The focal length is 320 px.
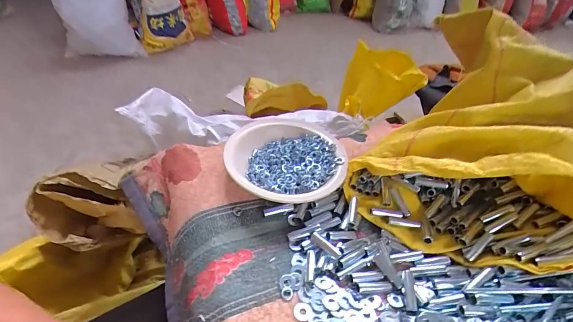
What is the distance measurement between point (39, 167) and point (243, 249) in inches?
37.48

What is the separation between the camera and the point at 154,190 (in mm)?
476

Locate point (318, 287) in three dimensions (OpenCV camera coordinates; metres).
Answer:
(0.036, 0.142, 0.365)

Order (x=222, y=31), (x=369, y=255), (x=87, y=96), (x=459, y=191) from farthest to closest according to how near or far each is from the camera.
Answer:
(x=222, y=31)
(x=87, y=96)
(x=459, y=191)
(x=369, y=255)

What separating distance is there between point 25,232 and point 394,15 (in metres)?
2.167

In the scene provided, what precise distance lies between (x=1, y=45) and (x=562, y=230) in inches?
73.04

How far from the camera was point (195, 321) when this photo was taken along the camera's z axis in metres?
0.341

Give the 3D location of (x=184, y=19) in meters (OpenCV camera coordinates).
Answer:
(-0.397, -0.554, 1.266)

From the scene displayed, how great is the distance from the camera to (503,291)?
1.137 feet

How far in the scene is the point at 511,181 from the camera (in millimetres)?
416

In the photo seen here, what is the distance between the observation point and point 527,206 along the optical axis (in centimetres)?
40.7

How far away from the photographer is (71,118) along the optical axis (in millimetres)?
1183

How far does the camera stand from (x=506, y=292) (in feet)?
1.134

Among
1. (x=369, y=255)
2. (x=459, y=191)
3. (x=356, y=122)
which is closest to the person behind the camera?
(x=369, y=255)

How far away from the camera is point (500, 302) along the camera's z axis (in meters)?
0.339

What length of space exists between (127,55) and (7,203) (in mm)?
696

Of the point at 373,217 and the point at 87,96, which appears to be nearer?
the point at 373,217

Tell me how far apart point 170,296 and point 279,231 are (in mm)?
155

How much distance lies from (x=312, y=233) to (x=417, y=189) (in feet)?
0.565

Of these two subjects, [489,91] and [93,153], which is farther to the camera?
[93,153]

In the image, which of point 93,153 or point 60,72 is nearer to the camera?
point 93,153

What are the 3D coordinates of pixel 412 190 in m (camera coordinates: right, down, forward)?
(0.178, 0.042, 0.460)

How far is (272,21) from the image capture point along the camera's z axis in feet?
4.798
